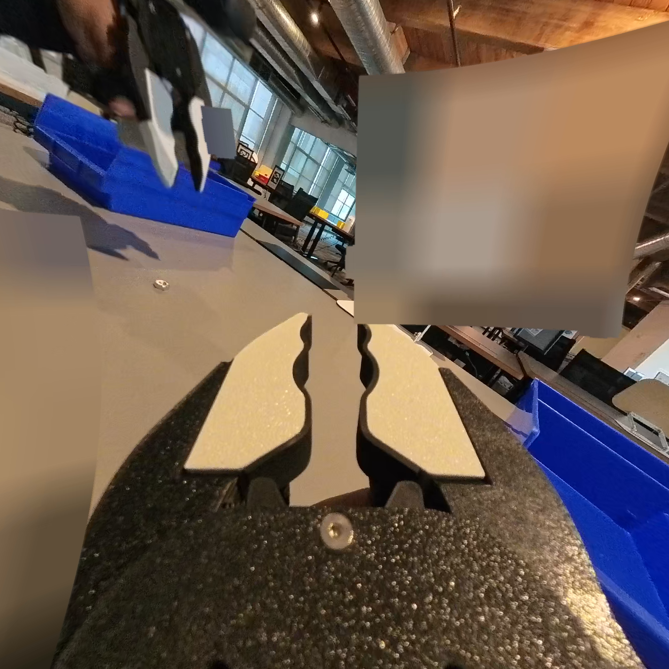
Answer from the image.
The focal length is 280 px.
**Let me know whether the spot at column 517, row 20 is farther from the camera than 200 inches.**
No

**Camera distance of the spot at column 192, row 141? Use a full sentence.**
The estimated depth of the spot at column 192, row 141 from the camera is 12.5 inches.

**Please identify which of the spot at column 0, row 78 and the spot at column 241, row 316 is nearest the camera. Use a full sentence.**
Between the spot at column 0, row 78 and the spot at column 241, row 316, the one closer to the camera is the spot at column 241, row 316.

